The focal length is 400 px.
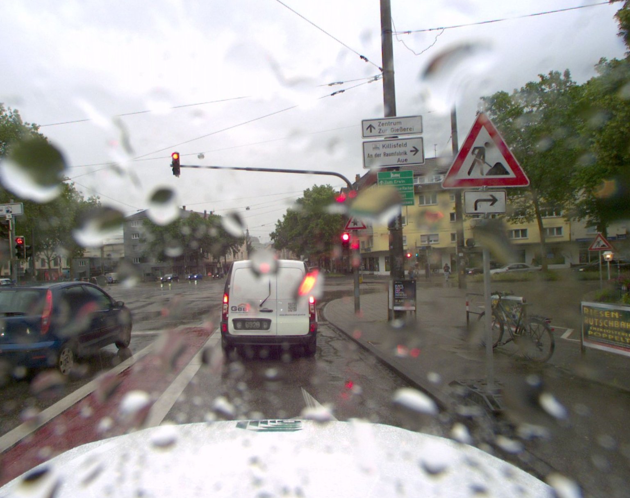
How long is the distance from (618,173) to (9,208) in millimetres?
28511

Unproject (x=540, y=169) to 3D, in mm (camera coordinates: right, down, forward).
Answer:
(15560, -5407, 30610)

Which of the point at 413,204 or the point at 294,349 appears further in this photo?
the point at 413,204

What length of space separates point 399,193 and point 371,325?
3813 millimetres

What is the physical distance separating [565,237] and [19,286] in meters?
61.9

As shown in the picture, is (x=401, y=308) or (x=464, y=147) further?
(x=401, y=308)

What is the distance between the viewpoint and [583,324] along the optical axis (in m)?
6.03

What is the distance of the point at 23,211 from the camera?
13598 millimetres

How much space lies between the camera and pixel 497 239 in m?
56.7

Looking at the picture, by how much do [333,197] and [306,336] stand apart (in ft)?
21.0

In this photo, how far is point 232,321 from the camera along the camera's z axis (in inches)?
267

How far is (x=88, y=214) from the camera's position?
71.1 meters

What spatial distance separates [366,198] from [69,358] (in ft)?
29.6

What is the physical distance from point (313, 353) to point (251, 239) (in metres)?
2.25

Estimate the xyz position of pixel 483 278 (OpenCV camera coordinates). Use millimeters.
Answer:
(13745, 2528, 35254)

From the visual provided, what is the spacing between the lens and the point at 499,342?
24.3ft

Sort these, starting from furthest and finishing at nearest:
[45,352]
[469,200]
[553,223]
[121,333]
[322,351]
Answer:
[553,223], [121,333], [322,351], [45,352], [469,200]

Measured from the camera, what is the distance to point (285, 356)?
678cm

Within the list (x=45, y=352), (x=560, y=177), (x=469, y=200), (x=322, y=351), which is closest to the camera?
(x=469, y=200)

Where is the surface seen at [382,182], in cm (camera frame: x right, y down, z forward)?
(186, -187, 1198)

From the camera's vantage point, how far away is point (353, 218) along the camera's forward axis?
1521 cm

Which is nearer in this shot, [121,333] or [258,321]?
[258,321]

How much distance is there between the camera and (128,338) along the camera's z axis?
7.73m
